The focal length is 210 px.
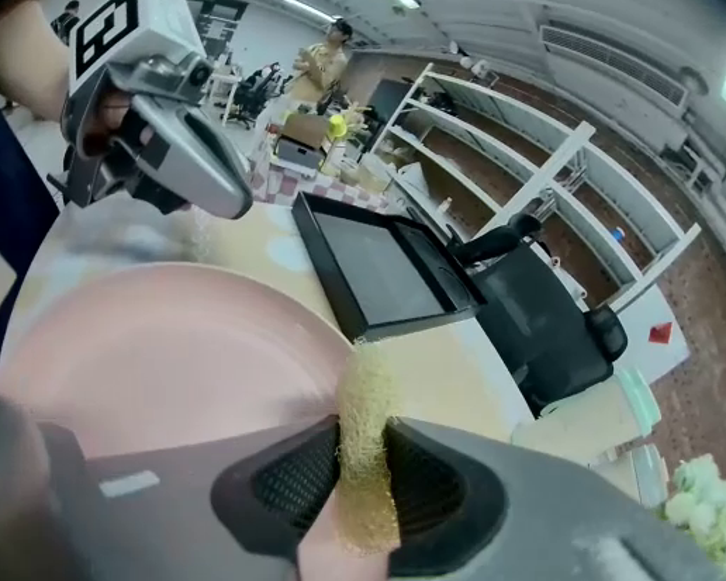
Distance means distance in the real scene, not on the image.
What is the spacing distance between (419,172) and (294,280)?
251.1 centimetres

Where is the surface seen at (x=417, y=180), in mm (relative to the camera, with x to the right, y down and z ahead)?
(608, -1253, 2265)

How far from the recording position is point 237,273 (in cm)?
14.1

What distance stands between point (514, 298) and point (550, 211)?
4.557ft

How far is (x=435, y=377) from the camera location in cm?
22.9

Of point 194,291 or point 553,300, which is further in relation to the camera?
point 553,300

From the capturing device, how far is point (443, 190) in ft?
7.424

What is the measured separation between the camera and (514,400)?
0.944 feet

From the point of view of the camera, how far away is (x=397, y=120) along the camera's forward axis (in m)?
2.388

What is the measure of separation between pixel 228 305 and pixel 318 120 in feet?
2.937

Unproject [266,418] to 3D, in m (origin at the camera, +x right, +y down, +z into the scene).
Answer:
(-0.063, 0.082, 0.116)

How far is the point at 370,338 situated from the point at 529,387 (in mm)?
1364

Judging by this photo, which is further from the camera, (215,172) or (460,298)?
(460,298)

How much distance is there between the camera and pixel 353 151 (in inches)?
129.66

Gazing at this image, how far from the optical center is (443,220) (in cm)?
183.9

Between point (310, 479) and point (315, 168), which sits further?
point (315, 168)

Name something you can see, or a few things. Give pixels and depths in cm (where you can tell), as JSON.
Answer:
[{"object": "plate", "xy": [156, 358]}, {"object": "sponge", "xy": [366, 431], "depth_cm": 8.6}]

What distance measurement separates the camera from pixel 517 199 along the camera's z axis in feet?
4.322
